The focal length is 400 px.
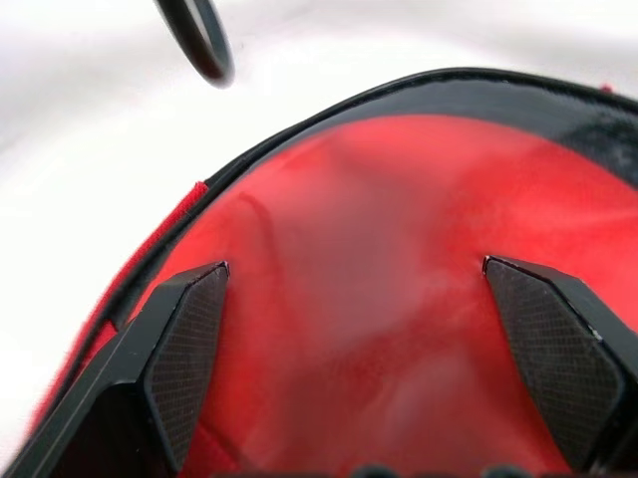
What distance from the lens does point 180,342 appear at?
0.239 feet

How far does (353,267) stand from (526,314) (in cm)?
4.2

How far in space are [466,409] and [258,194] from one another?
82 millimetres

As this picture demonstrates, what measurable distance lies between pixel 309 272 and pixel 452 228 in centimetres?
4.2

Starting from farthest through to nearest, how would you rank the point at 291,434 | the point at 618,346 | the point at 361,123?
1. the point at 361,123
2. the point at 291,434
3. the point at 618,346

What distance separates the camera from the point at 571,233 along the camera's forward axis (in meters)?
0.11

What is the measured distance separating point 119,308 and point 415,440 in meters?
0.10

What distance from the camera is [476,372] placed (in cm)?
9.0

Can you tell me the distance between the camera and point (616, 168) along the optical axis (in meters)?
0.12

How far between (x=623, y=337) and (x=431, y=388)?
0.04 meters

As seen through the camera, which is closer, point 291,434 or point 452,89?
point 291,434

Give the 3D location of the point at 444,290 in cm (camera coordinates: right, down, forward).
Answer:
(3.4, 1.3, 10.3)

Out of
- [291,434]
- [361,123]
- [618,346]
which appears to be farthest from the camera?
[361,123]

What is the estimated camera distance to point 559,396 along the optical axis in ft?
0.23

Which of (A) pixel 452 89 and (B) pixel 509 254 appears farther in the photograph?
(A) pixel 452 89

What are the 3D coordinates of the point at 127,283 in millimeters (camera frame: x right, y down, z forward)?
(-62, 15, 130)

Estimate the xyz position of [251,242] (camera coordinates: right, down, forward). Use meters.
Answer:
(-0.018, 0.001, 0.114)

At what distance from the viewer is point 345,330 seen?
99 mm

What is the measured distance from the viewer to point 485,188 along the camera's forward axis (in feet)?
0.38

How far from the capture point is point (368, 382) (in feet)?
0.30

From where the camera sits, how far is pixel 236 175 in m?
0.14

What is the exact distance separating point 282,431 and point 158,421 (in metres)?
0.04
